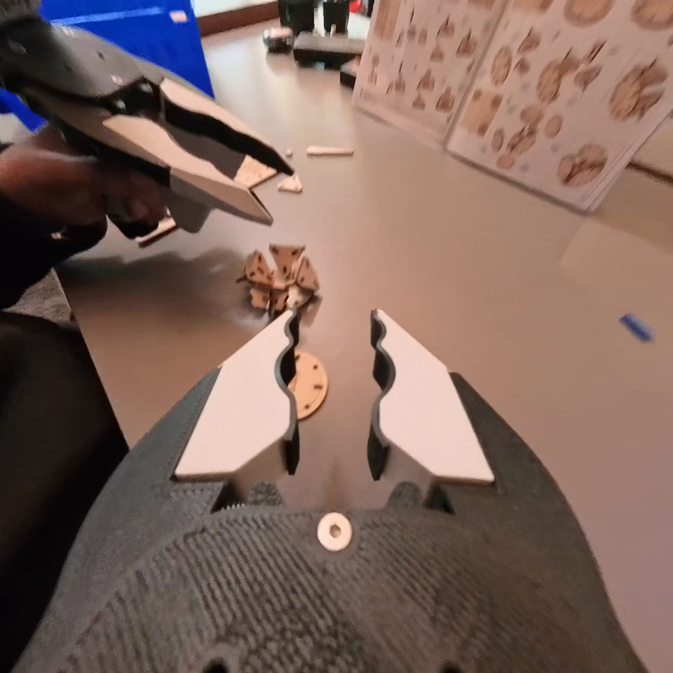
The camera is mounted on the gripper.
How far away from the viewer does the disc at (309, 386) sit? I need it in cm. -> 20.7 centimetres
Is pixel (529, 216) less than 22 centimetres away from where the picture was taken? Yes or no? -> no
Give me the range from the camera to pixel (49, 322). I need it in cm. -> 24.2 centimetres
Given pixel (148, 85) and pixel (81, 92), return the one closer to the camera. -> pixel (81, 92)
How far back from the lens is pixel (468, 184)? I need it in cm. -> 33.1 centimetres
